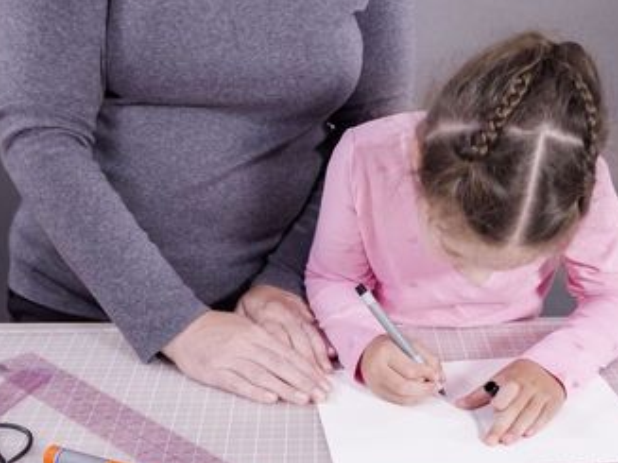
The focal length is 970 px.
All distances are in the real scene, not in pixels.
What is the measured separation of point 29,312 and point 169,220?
252 mm

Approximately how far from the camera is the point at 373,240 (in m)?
1.27

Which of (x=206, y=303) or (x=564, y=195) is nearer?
(x=564, y=195)

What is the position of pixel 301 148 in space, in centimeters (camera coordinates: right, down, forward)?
(-1, -11, 133)

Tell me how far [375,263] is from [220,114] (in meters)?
0.28

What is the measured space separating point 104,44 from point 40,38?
3.4 inches

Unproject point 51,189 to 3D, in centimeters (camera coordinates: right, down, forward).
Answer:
(-28, -5, 109)

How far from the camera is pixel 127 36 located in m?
1.14

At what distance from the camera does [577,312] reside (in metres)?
1.17

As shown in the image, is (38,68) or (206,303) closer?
(38,68)

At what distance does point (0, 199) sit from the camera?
207 centimetres

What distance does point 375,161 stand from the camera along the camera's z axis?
1247 millimetres

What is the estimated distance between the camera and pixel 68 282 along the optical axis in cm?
131

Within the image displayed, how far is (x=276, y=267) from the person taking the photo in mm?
1350

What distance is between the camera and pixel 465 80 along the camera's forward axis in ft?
3.41

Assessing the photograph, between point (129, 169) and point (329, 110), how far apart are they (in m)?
0.28

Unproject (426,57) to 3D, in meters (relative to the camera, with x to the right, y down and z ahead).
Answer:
(0.25, -0.37, 2.06)

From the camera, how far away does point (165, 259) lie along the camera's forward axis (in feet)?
3.85

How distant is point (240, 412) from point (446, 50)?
126 cm

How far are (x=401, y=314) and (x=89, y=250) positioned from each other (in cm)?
42

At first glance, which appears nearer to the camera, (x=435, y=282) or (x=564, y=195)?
(x=564, y=195)
